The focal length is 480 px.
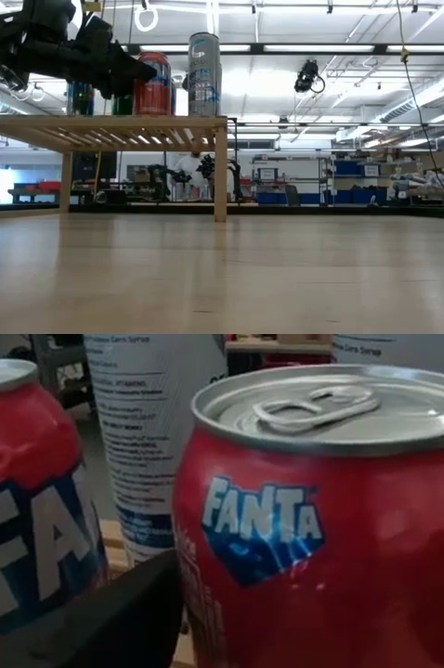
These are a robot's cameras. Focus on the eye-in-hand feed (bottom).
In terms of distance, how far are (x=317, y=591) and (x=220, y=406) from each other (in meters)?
0.039

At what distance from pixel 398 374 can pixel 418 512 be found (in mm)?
44

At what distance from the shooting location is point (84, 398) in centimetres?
384.6

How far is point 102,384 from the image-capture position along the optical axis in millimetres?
197

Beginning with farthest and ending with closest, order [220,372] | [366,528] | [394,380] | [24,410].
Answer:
1. [220,372]
2. [24,410]
3. [394,380]
4. [366,528]

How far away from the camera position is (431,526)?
0.067 m

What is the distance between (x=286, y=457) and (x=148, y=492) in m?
0.143

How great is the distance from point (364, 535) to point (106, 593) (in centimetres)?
4.4

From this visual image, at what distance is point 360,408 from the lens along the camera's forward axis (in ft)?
0.267

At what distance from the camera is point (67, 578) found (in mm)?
131

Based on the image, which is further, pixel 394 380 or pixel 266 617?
pixel 394 380

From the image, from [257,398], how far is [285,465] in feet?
0.086

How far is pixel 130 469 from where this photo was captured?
206 mm

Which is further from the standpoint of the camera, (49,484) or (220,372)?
(220,372)

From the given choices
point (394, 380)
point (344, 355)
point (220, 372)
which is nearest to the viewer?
point (394, 380)

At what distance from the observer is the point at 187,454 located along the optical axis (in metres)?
0.086

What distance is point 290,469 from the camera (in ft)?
0.230

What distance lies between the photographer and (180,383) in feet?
0.619

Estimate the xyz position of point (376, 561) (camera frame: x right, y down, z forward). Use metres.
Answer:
(0.023, 0.009, 0.067)

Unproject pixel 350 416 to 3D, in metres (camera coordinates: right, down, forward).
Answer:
(0.022, -0.015, 0.080)

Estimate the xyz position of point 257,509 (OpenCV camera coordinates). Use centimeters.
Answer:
(0.6, 0.1, 7.3)

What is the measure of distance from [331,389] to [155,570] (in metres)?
0.049

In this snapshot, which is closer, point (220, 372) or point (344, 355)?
point (344, 355)
